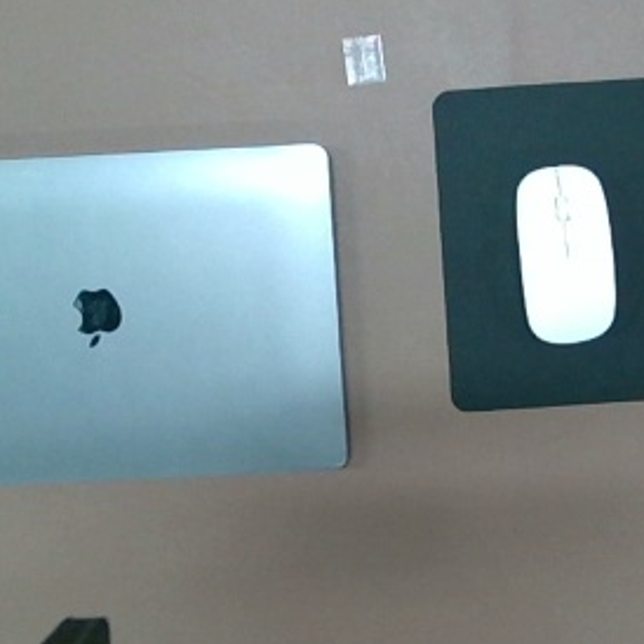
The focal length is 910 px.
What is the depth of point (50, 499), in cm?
60.9
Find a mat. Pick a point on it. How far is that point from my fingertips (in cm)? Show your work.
Where the fingertips would meet: at (382, 643), depth ≈ 16.4 cm
Mat: at (490, 351), depth ≈ 59.6 cm
Ahead = object depth - fingertip depth = 59.6 - 16.4 = 43.2 cm
Right of the fingertips ≈ 4.3 cm
Down from the fingertips ≈ -2.8 cm
Distance = √(ahead² + right² + down²) = √(43.2² + 4.3² + (-2.8)²) = 43.5 cm
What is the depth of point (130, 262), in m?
0.58
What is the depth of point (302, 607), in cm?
61.6
